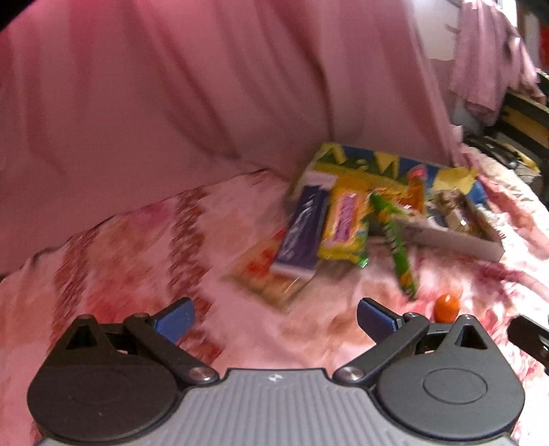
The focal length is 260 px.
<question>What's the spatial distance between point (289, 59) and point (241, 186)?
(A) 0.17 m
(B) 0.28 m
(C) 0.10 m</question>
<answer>B</answer>
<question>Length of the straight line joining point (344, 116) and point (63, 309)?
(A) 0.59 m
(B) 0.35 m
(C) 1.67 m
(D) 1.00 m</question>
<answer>A</answer>
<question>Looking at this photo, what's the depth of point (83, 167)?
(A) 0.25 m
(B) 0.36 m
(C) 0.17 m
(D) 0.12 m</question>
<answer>B</answer>
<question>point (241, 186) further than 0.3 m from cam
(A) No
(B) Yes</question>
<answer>B</answer>
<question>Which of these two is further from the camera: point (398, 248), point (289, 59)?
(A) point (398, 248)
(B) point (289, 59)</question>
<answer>B</answer>
